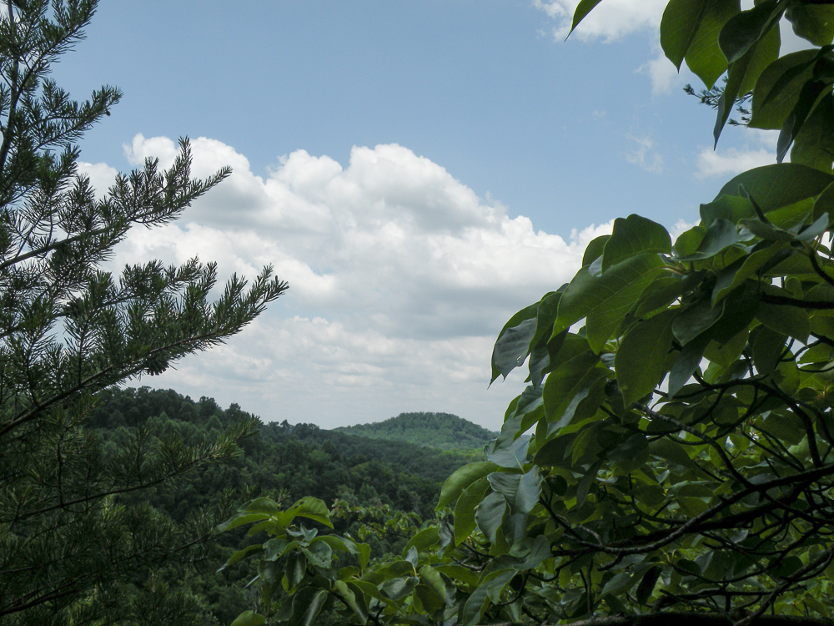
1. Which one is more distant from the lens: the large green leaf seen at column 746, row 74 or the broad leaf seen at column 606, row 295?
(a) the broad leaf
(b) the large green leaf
b
